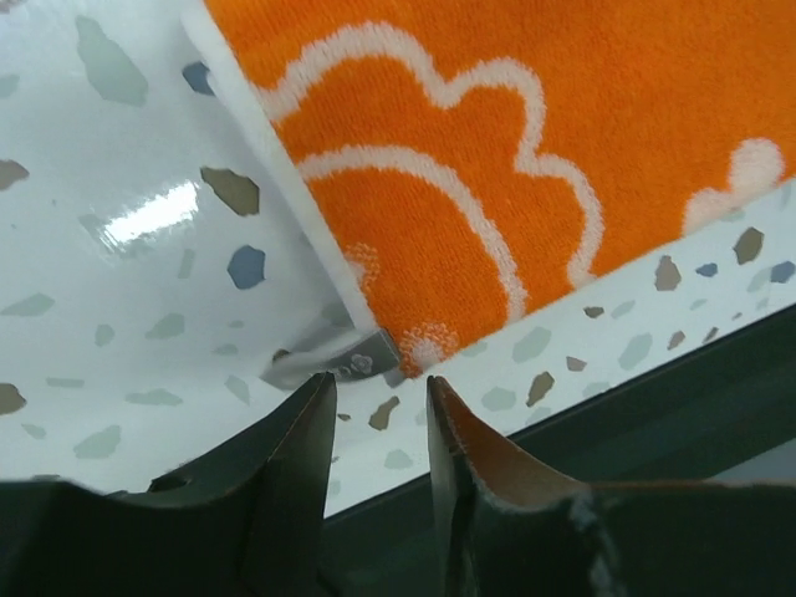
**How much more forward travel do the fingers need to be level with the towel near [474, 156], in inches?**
1.7

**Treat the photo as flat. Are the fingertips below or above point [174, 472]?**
above

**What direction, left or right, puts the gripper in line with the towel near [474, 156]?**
right

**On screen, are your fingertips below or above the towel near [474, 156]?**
below

